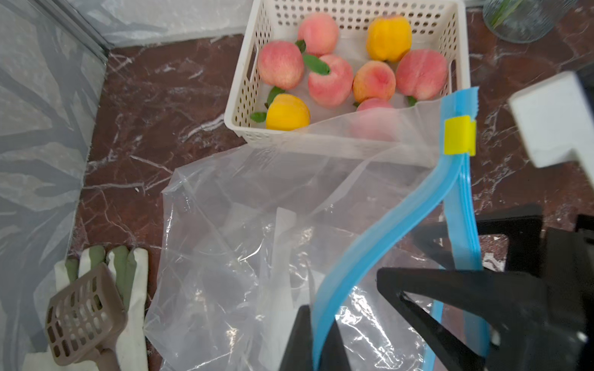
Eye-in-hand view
In this image, the depth of the spot at (568, 57) is roughly 41 centimeters.
In this image, the depth of the spot at (127, 156) is roughly 47 centimeters.
In this image, the depth of the spot at (364, 87) is roughly 39 centimeters.
In this image, the depth of the spot at (514, 66) is roughly 42 centimeters.
